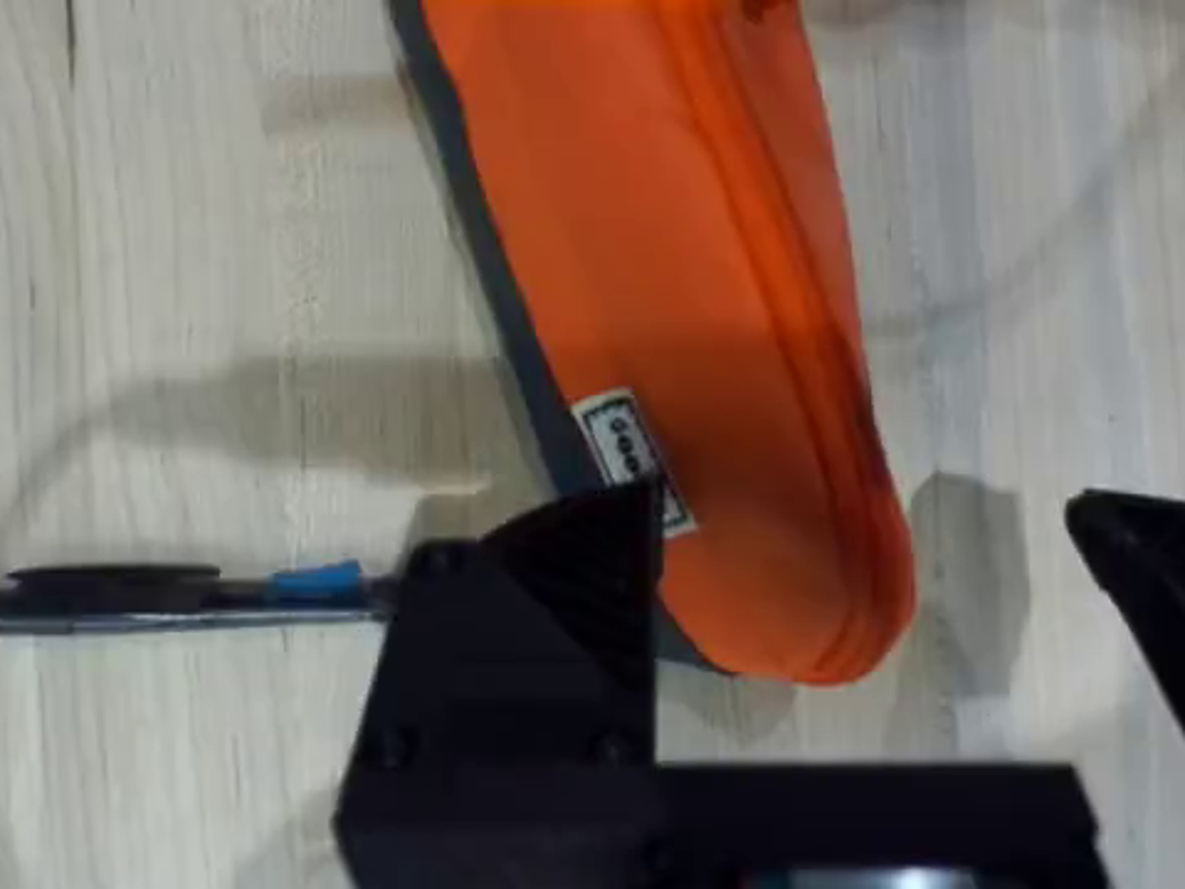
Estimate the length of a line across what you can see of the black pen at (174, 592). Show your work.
Real size: about 1.7 cm
Endpoints: (174, 565), (175, 627)
Size in the image = sqrt((175 - 174)^2 + (627 - 565)^2) = 62 px
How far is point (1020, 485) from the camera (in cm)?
27.9
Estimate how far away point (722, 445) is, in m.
0.20
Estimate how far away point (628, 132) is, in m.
0.20
